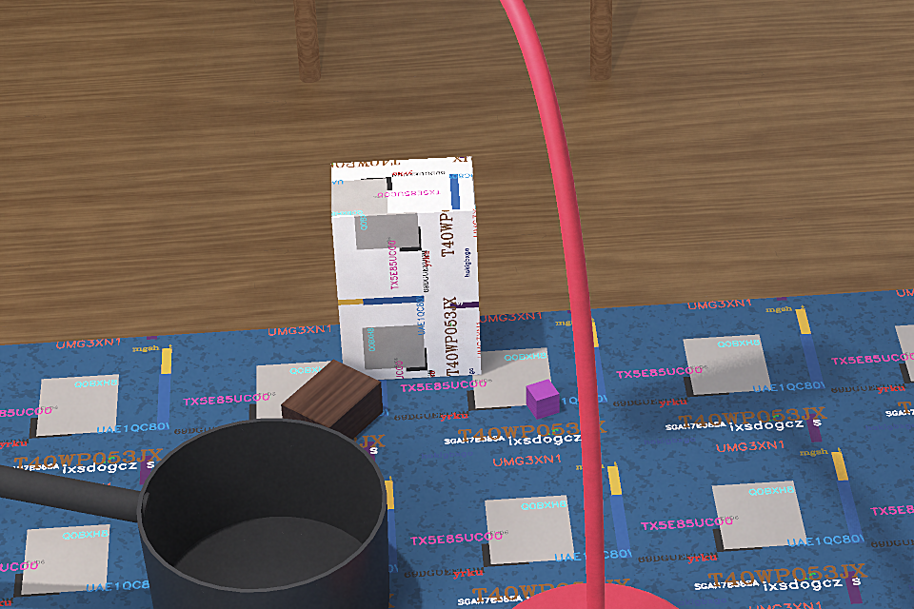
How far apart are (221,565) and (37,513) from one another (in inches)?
5.99

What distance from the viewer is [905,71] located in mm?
3392

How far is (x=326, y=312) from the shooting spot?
305.0cm

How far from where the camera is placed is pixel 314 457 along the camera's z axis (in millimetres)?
1849

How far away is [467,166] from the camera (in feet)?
6.40

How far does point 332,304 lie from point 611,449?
3.781 feet

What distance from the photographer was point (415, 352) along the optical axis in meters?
2.00

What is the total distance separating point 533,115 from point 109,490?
5.372 ft

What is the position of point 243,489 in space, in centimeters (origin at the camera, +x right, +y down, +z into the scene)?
(-15.3, 13.3, 187.2)

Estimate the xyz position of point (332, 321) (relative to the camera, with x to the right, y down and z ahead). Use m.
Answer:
(-0.144, 0.019, 3.038)

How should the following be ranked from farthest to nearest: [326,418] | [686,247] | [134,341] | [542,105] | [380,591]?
[686,247]
[134,341]
[326,418]
[380,591]
[542,105]

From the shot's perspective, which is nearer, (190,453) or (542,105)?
(542,105)

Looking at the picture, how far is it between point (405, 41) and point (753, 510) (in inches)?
66.66

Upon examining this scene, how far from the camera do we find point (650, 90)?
337.6 cm

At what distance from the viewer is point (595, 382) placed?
1614 mm

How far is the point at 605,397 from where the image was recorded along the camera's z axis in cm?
198.8

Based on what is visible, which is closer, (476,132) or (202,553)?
(202,553)
